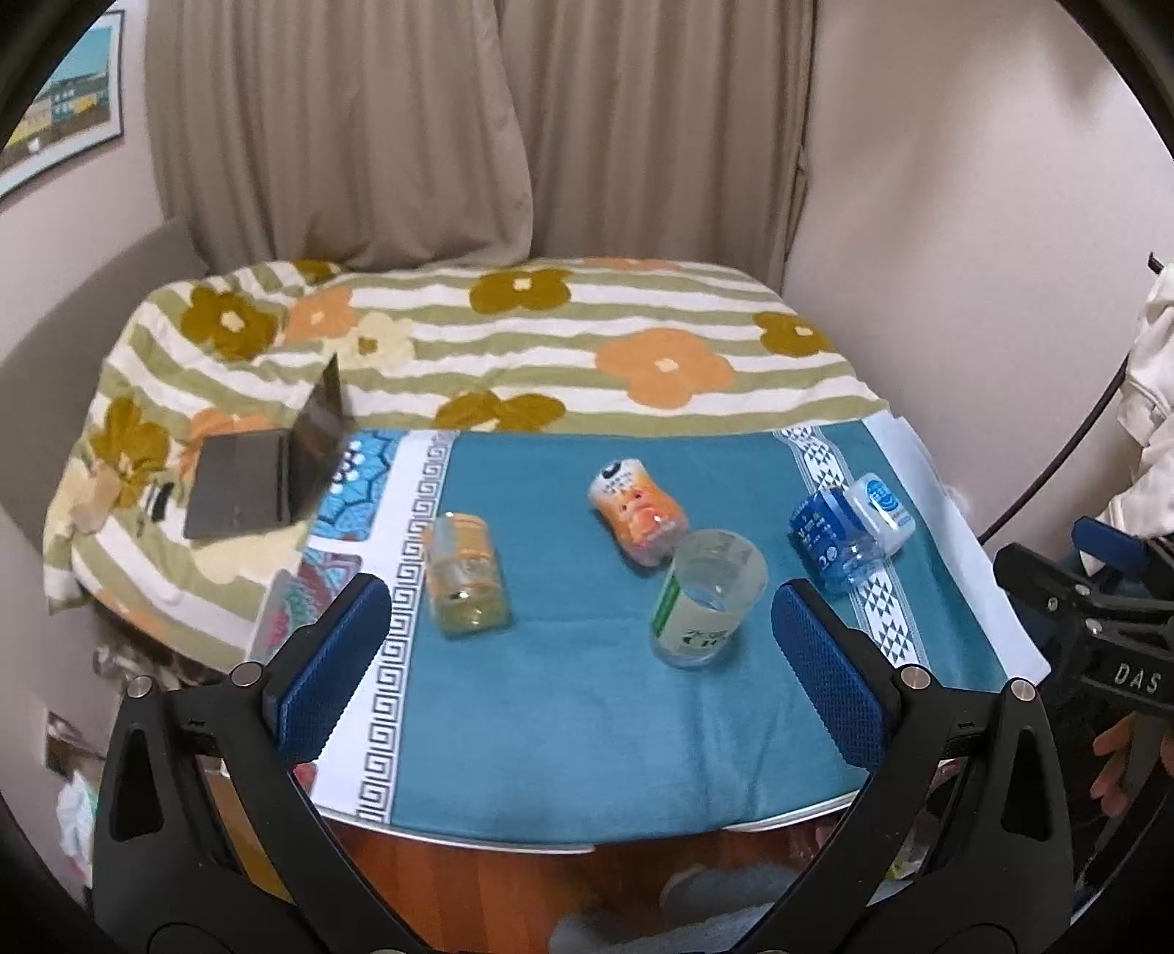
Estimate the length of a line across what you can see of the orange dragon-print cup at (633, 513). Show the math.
Actual size ≈ 5.3 cm
Opposite edges: (613, 531), (662, 490)
Size in the image = √((662 - 613)² + (531 - 490)²) = 64 px
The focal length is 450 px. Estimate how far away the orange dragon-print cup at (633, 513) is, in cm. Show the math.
Depth = focal length × actual size / size in the image = 450 × 5.3 / 64 = 37.3 cm
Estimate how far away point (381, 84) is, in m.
0.881
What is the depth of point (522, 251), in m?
1.235
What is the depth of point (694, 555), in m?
0.284
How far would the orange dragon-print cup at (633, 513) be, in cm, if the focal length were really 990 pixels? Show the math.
Depth = focal length × actual size / size in the image = 990 × 5.3 / 64 = 82.0 cm
